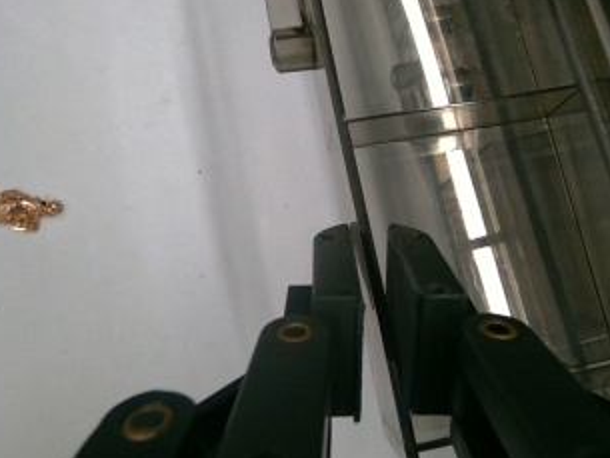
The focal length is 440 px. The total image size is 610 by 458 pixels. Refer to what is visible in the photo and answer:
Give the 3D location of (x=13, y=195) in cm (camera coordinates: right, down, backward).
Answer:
(-12.5, -1.5, -19.3)

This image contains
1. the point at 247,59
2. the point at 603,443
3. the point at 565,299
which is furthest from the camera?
the point at 247,59

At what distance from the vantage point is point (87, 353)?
0.597 ft

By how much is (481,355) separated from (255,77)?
0.172 m

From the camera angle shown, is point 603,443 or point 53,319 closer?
point 603,443

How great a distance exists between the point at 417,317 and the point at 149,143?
0.159 metres

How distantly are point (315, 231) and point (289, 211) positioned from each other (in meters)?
0.014

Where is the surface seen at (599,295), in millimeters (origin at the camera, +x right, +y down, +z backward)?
(125, 28, -176)

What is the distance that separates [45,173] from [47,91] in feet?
0.126

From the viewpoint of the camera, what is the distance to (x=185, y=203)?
7.56 inches

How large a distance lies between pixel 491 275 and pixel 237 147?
12.5 cm

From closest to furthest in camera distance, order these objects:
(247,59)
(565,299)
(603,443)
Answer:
(603,443) < (565,299) < (247,59)

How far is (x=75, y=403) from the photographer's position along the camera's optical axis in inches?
7.04

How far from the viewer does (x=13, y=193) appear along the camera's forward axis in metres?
0.193

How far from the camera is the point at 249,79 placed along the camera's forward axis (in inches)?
7.96

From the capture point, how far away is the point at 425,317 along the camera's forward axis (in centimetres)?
7.6

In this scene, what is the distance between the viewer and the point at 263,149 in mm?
196

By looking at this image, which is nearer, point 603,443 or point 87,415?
point 603,443

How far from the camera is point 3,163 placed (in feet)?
0.644

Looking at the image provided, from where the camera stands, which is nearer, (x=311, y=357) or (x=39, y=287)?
(x=311, y=357)

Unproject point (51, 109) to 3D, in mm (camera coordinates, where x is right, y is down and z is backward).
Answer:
(-113, -54, -200)

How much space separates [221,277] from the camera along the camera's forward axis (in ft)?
0.612

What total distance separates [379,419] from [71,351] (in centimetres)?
12.9
